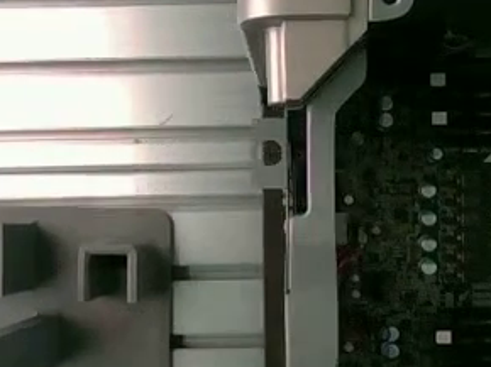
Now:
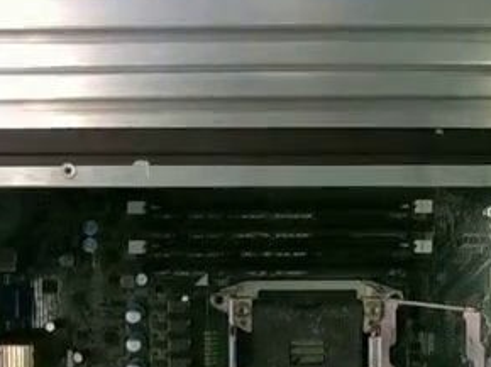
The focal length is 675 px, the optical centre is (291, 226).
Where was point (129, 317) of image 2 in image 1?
[424, 191]
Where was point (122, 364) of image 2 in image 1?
[412, 240]
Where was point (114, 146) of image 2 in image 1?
out of view
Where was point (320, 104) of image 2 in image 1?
out of view
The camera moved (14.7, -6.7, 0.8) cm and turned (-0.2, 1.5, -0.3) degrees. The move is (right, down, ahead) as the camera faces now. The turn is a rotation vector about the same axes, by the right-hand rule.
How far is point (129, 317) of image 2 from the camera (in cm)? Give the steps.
Match in image 1: (424, 191)
Lens distortion: small
With the camera's turn undone = (424, 191) rotated by (0.2, -1.5, 0.3) degrees = (406, 189)
Disparity in x = 406 - 129 = 277 px
Pixels from centre = 406 - 291 = 115 px
Depth = (focal length * move right - pixels from centre * move ahead) / disparity = (675 * 14.7 - 115 * 0.8) / 277 = (9922.5 - 92) / 277 = 9830.5 / 277 = 35.5 cm
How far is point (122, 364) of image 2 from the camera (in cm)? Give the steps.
Match in image 1: (412, 240)
Lens distortion: small
With the camera's turn undone = (412, 240) rotated by (0.2, -1.5, 0.3) degrees = (394, 238)
Disparity in x = 394 - 122 = 272 px
Pixels from centre = 394 - 291 = 103 px
Depth = (focal length * move right - pixels from centre * move ahead) / disparity = (675 * 14.7 - 103 * 0.8) / 272 = (9922.5 - 82.4) / 272 = 9840.1 / 272 = 36.2 cm
